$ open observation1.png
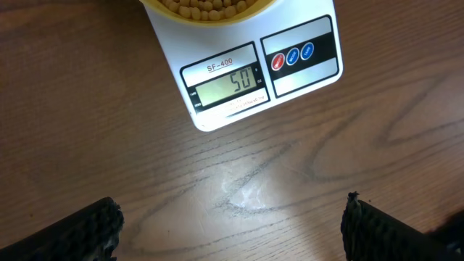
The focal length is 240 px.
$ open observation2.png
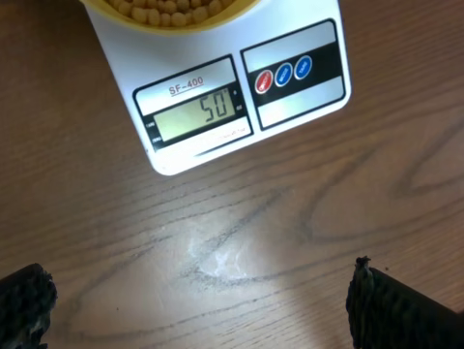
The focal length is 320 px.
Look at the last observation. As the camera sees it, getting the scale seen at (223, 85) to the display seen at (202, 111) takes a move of 1.4 cm left, 1.6 cm down and 0.3 cm forward.
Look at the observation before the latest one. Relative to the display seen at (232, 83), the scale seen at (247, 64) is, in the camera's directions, 1.3 cm right, 1.6 cm up and 0.3 cm back.
